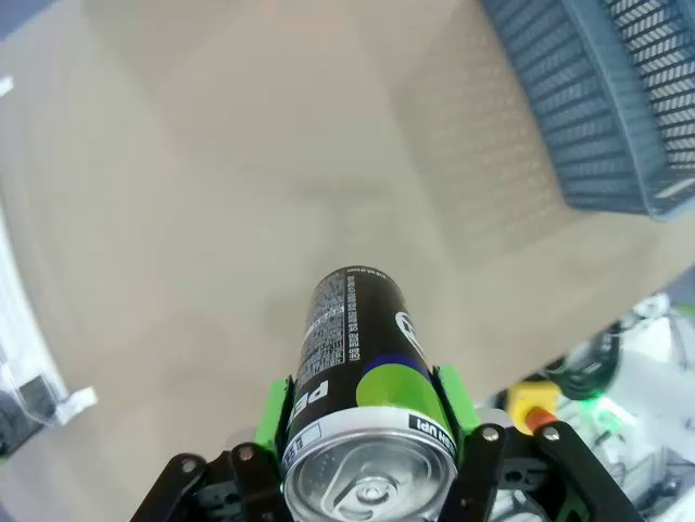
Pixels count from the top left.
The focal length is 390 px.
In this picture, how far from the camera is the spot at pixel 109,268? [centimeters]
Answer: ~32.0 cm
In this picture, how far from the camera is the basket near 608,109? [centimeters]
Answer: ~25.1 cm
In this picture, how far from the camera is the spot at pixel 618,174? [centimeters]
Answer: ~27.4 cm
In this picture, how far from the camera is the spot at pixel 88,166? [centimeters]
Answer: ~30.5 cm
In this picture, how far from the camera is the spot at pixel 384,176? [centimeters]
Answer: ~34.4 cm
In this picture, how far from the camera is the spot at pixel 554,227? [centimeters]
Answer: ~37.1 cm
